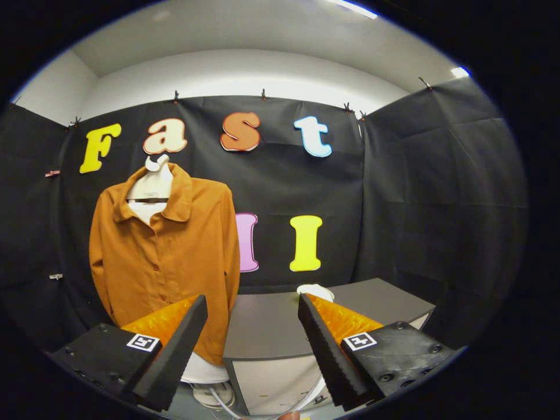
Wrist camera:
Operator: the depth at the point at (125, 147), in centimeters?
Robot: ~71.3 cm
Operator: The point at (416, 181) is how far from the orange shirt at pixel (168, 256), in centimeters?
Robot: ~111.3 cm
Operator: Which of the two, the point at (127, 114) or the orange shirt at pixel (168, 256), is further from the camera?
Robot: the point at (127, 114)
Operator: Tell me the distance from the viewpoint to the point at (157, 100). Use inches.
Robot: ~31.0 in
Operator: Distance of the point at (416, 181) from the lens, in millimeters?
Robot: ~805 mm
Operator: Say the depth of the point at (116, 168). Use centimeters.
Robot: ~69.5 cm
